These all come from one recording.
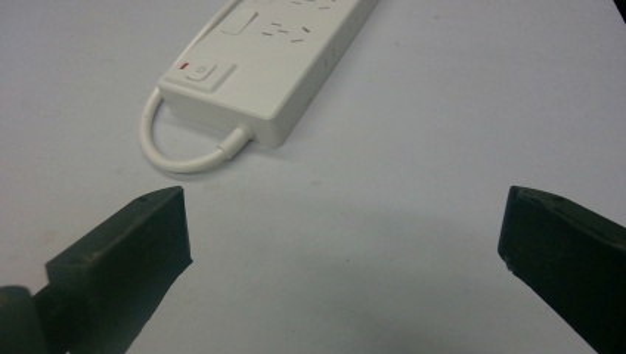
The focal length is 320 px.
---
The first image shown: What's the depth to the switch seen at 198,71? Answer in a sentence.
Relative to the camera, the switch seen at 198,71 sits at a depth of 0.198 metres.
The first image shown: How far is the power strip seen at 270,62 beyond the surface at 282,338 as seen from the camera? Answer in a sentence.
With the surface at 282,338 set to zero depth, the power strip seen at 270,62 sits at 0.069 metres.
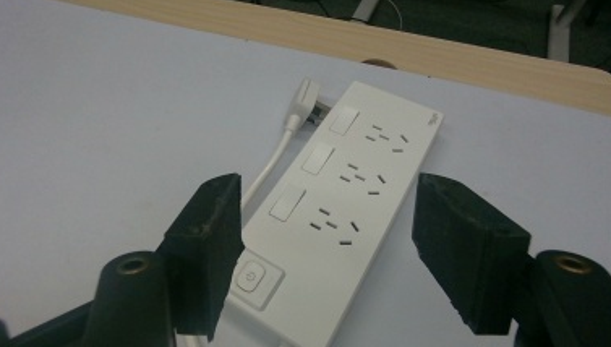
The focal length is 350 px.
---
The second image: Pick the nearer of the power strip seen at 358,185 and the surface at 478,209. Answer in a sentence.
Of the power strip seen at 358,185 and the surface at 478,209, nearest the camera position is the surface at 478,209.
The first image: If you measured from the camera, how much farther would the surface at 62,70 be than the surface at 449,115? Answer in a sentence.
The additional distance from the camera to the surface at 62,70, beyond the surface at 449,115, is 0.058 metres.
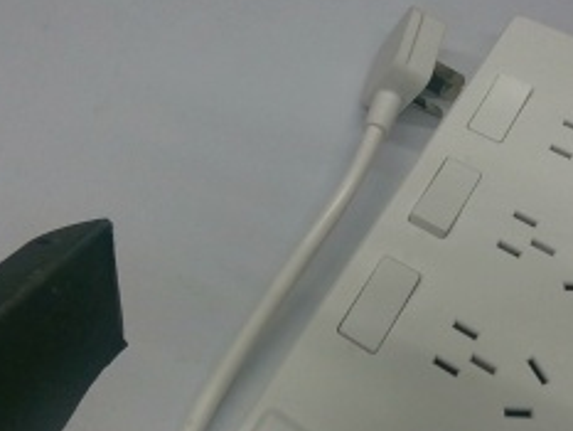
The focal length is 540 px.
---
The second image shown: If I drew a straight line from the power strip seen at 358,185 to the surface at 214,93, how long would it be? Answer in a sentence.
The estimated distance from the surface at 214,93 to the power strip seen at 358,185 is 0.181 metres.
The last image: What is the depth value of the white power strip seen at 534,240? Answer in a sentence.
The camera sees the white power strip seen at 534,240 at a depth of 0.169 metres.
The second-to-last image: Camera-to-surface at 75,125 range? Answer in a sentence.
Measured from the camera, the surface at 75,125 is 0.329 metres away.
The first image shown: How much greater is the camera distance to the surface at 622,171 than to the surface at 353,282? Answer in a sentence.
From the camera, the surface at 622,171 is more distant than the surface at 353,282 by 0.023 metres.
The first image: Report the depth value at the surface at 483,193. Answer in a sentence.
The surface at 483,193 sits 0.166 metres from the camera.
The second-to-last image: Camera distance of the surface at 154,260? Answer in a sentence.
The camera sees the surface at 154,260 at a depth of 0.067 metres.
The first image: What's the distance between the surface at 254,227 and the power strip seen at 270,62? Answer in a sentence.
The actual distance between the surface at 254,227 and the power strip seen at 270,62 is close to 0.105 metres.
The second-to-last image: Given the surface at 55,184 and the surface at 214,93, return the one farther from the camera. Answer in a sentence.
From the camera's viewpoint, the farther of the surface at 55,184 and the surface at 214,93 is the surface at 214,93.
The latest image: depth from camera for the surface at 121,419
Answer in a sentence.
Along the camera's viewing axis, the surface at 121,419 is 0.186 metres out.
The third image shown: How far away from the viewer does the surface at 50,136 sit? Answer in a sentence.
The depth of the surface at 50,136 is 0.244 metres.
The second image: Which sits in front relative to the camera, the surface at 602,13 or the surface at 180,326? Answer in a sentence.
Looking at the surface at 602,13 and the surface at 180,326, what sits nearer the lens is the surface at 180,326.
